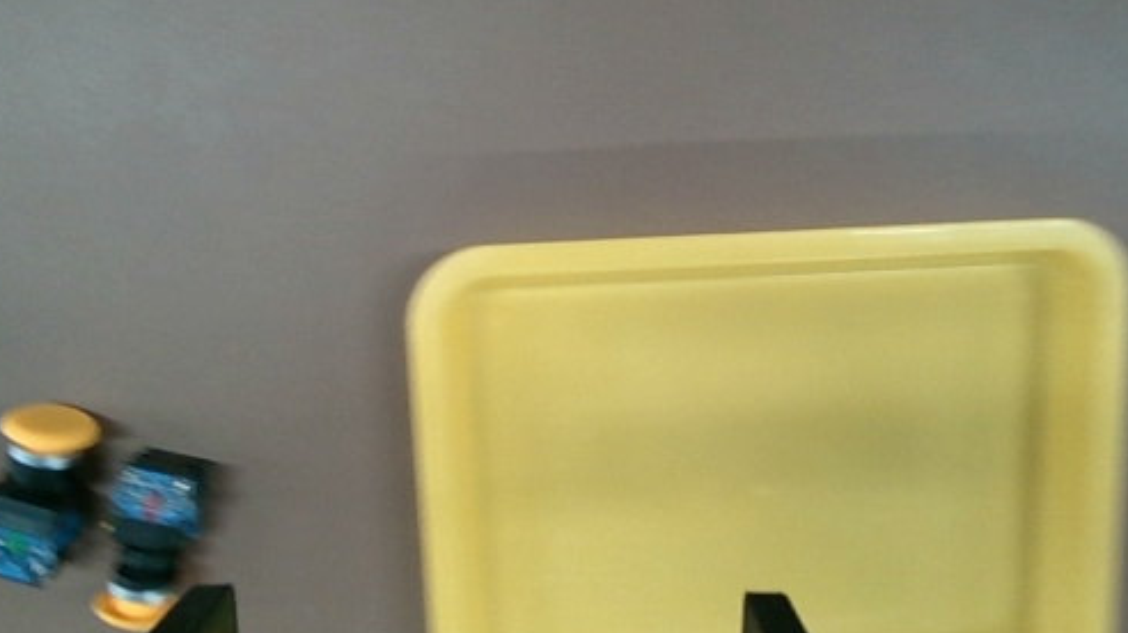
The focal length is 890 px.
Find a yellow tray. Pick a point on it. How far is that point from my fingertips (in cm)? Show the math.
Where the fingertips would meet: at (499, 615), depth ~ 16.4 cm
Yellow tray: at (865, 420), depth ~ 44.4 cm
Forward = object depth - fingertip depth = 44.4 - 16.4 = 28.0 cm
Right of the fingertips ~ 16.5 cm
Down from the fingertips ~ 0.5 cm
Total distance = sqrt(forward**2 + right**2 + down**2) = sqrt(28.0**2 + 16.5**2 + 0.5**2) = 32.5 cm
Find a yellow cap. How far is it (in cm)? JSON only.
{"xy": [40, 427], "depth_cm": 40.4}
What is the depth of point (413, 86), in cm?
41.3
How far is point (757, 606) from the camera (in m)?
0.142
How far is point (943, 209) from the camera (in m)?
0.431
